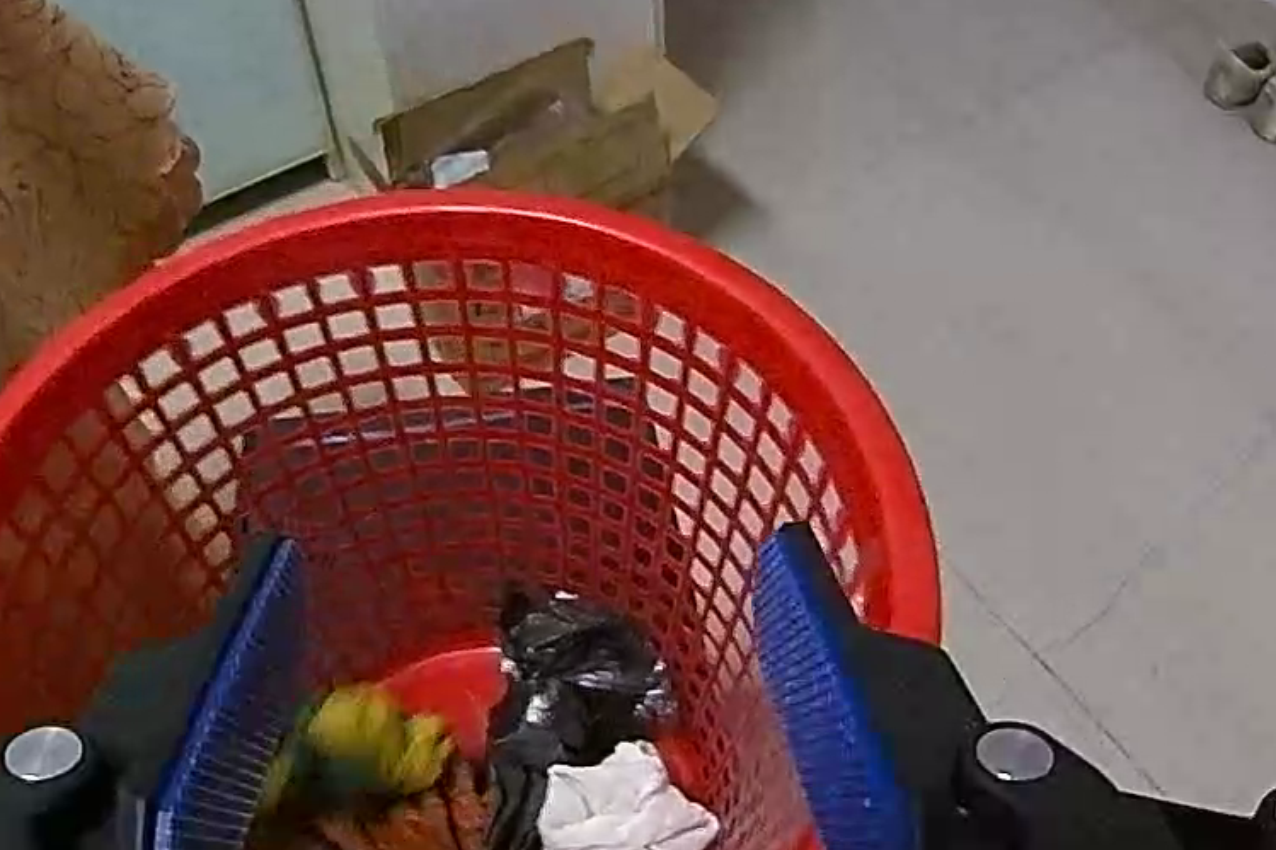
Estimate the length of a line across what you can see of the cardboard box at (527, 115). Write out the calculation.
Actual span ≈ 28.8 cm
Edge pixels: (417, 104), (701, 133)
Span in the image = √((701 − 417)² + (133 − 104)²) = 285 px
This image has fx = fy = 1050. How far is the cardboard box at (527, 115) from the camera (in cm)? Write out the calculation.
Depth = focal length × actual span ÷ span in the image = 1050 × 28.8 ÷ 285 = 106.1 cm
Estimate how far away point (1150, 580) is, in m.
0.848
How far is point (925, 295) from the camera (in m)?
1.146
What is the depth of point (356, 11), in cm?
102.0
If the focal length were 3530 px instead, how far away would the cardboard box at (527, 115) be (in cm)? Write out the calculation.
Depth = focal length × actual span ÷ span in the image = 3530 × 28.8 ÷ 285 = 356.7 cm
